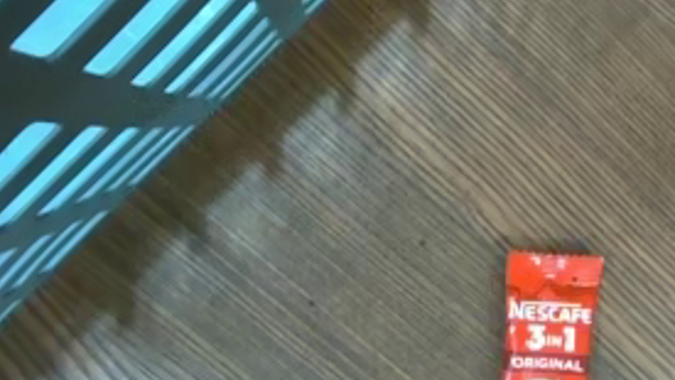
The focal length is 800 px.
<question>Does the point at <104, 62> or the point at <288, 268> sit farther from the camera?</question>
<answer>the point at <288, 268></answer>
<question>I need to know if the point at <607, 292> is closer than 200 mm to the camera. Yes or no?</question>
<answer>no</answer>
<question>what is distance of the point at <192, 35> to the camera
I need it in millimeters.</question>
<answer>182 mm</answer>
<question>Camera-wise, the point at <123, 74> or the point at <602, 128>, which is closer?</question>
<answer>the point at <123, 74></answer>
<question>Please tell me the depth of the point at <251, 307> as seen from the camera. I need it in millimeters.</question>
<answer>294 mm</answer>
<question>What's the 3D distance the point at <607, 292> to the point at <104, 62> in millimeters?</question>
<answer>199 mm</answer>
